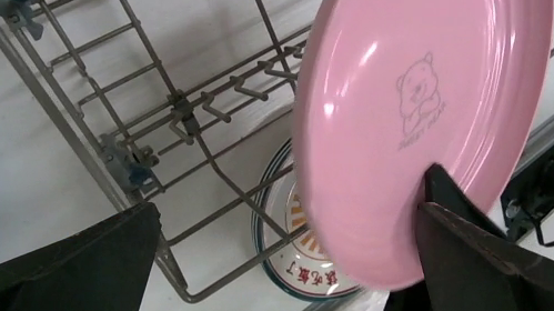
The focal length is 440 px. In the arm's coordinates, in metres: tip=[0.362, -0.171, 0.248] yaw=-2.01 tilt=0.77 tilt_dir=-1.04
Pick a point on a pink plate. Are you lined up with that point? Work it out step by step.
Pink plate: pixel (431, 81)
Going straight down, the gripper lands at: (158, 118)
Gap right in the picture ≈ 0.112 m
Gap up in the picture ≈ 0.035 m
Picture right, in the arm's axes = (cos(yaw), sin(yaw)) = (cos(-2.01), sin(-2.01)) = (-0.425, -0.905)
Picture up, in the arm's axes = (-sin(yaw), cos(yaw)) = (0.905, -0.425)
Move = gap right × picture right + gap up × picture up = 0.112 × (-0.425, -0.905) + 0.035 × (0.905, -0.425) = (-0.016, -0.116) m
New position = tip + move = (0.362, -0.171) + (-0.016, -0.116) = (0.346, -0.287) m
Distance to move = √((-0.016)² + (-0.116)²) = 0.117 m
Lined up (within 0.02 m)? 0.117 ≥ 0.02, so no
